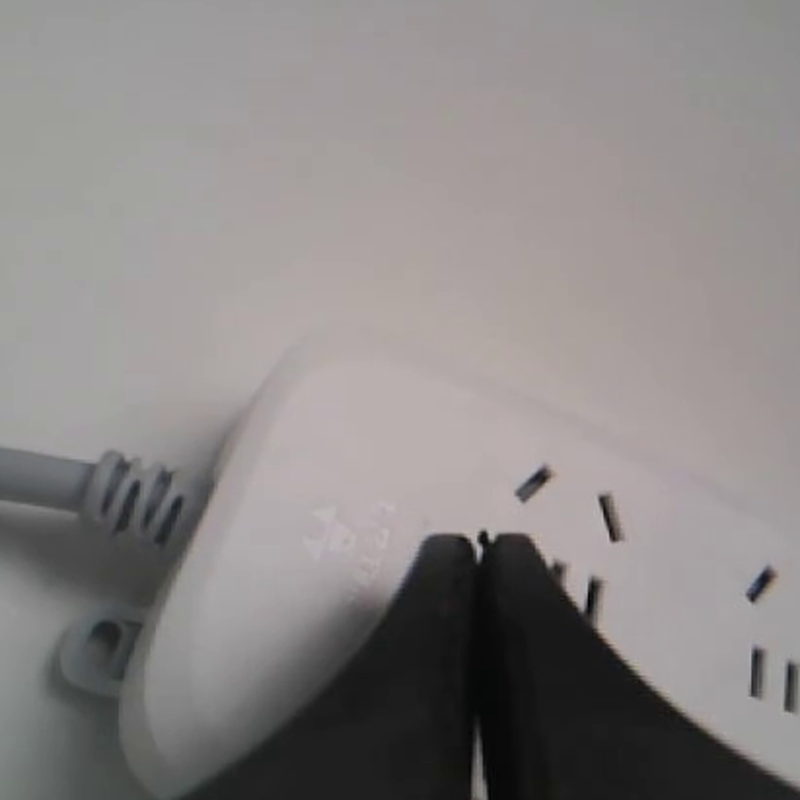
Prompt: What three-part shift, in the hand's frame, reaches the power strip seen at (314, 555)?
Response: Should be 0.9 in to the left, 0.2 in up and 0.6 in forward.

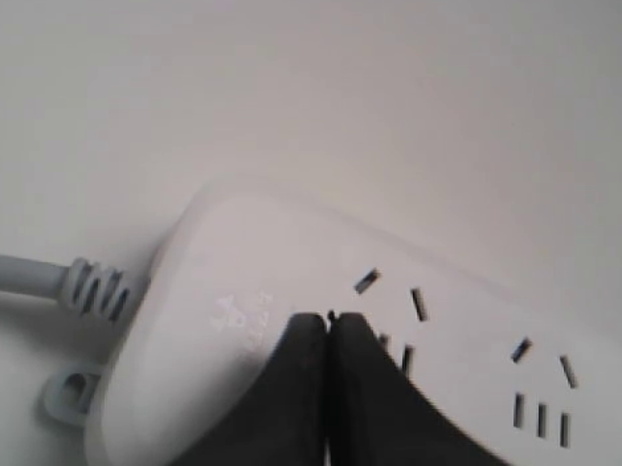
Prompt: What three-part shift, in the hand's frame, reaches the power strip seen at (203, 287)?
Response: Should be 1.0 in to the left, 0.5 in up and 0.7 in forward.

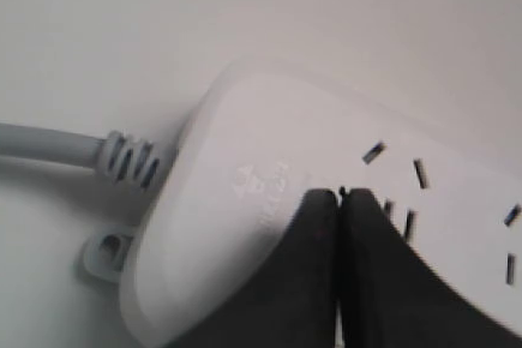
Prompt: What three-part shift, in the hand's frame, reaches the strip seen at (249, 129)?
Response: Should be 0.8 in to the left, 0.7 in up and 1.1 in forward.

